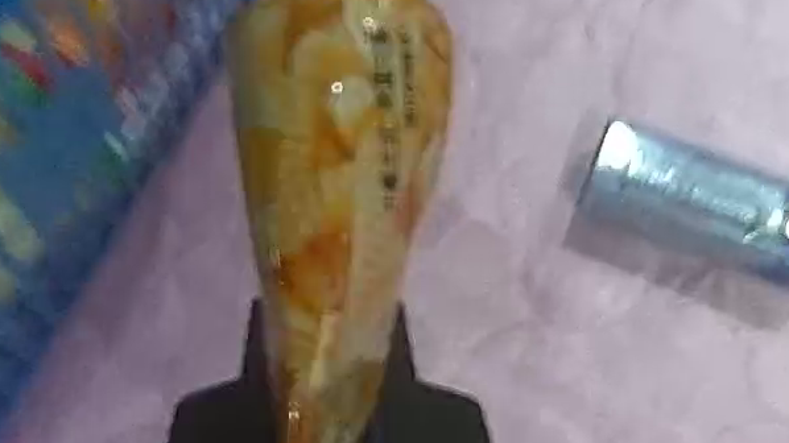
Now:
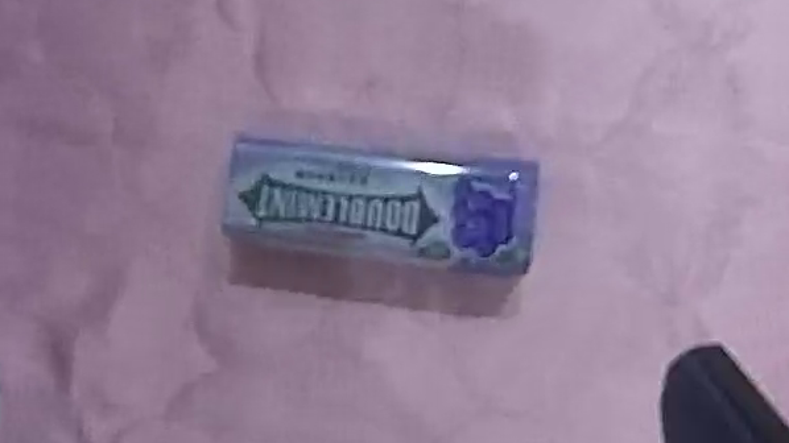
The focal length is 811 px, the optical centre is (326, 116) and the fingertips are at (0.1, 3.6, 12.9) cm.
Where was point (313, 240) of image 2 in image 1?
[662, 213]
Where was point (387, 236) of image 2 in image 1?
[725, 222]
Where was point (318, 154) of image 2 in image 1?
[679, 147]
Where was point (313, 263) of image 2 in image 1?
[642, 246]
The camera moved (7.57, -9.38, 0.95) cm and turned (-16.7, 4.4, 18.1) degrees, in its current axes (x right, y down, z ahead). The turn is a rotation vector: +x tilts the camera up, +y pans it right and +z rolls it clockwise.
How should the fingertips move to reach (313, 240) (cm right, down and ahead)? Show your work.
Match in image 1: (662, 213)
Lens distortion: large, but it has little effect on this depth
Without the rotation = (662, 213) rotated by (16.7, -4.4, -18.1) degrees = (575, -121)
Shift in y = -121 − 240 = -361 px
Pixels from centre = -121 − 116 = -237 px
Depth = (focal length × move down − pixels from centre × move ahead) ÷ shift = (811 × (-9.38) − (-237) × 0.95) ÷ (-361) = (-7607.18 − (-225.15)) ÷ (-361) = -7382.03 ÷ (-361) = 20.4 cm
Right of the camera = (x − centre x) × depth ÷ focal length = (313 − 326) × 20.4 ÷ 811 = -0.3 cm
Down from the camera = (y − centre y) × depth ÷ focal length = (240 − 116) × 20.4 ÷ 811 = 3.1 cm
Offset = (right, down, depth) − fingertips = (-0.3, 3.1, 20.4) − (0.1, 3.6, 12.9) = (-0.4, -0.5, 7.5) cm
Between the fingers? no
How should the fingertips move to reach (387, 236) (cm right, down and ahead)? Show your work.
Match in image 1: (725, 222)
Lens distortion: large, but it has little effect on this depth
Without the rotation = (725, 222) rotated by (16.7, -4.4, -18.1) degrees = (636, -131)
Shift in y = -131 − 236 = -367 px
Pixels from centre = -131 − 116 = -247 px
Depth = (focal length × move down − pixels from centre × move ahead) ÷ shift = (811 × (-9.38) − (-247) × 0.95) ÷ (-367) = (-7607.18 − (-234.65)) ÷ (-367) = -7372.53 ÷ (-367) = 20.1 cm
Right of the camera = (x − centre x) × depth ÷ focal length = (387 − 326) × 20.1 ÷ 811 = 1.5 cm
Down from the camera = (y − centre y) × depth ÷ focal length = (236 − 116) × 20.1 ÷ 811 = 3.0 cm
Offset = (right, down, depth) − fingertips = (1.5, 3.0, 20.1) − (0.1, 3.6, 12.9) = (1.4, -0.6, 7.2) cm
Between the fingers? no
